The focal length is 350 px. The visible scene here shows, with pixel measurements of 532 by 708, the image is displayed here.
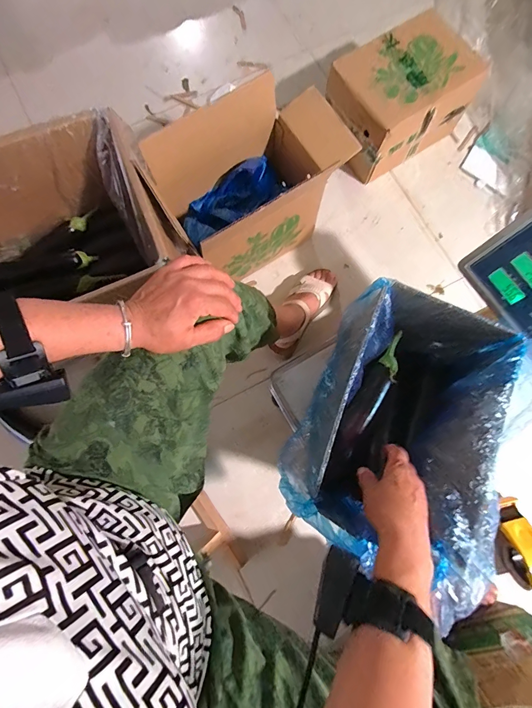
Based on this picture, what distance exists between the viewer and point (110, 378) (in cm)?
40.7

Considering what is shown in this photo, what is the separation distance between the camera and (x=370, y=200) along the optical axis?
3.285 feet

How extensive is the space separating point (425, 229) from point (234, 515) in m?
0.88

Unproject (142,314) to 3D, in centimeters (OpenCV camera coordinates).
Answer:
(-13.2, -4.2, 37.8)

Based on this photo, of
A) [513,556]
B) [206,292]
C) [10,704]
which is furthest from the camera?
[513,556]

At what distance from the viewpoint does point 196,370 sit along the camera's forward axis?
0.43 m

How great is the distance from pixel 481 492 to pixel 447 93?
0.90 metres

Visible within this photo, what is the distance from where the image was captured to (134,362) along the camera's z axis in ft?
1.34

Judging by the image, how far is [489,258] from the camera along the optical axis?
1.850 feet

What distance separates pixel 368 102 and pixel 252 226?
0.45 metres

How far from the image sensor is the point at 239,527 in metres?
0.79

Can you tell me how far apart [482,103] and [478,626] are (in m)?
1.31

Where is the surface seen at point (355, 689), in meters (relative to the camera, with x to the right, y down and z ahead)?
(0.069, 0.259, 0.273)

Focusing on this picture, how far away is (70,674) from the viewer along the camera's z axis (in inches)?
6.61

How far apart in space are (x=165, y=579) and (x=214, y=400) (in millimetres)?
541

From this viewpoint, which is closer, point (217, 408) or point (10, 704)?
point (10, 704)

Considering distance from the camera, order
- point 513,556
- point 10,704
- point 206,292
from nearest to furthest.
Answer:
point 10,704
point 206,292
point 513,556

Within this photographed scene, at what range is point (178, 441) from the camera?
450 mm

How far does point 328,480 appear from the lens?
0.54 meters

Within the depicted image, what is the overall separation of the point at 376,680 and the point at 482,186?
114.6 cm

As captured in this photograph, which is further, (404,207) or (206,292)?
(404,207)

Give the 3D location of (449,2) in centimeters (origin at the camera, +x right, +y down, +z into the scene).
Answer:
(60.1, -115.3, 116.0)

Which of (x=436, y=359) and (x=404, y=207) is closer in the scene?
(x=436, y=359)
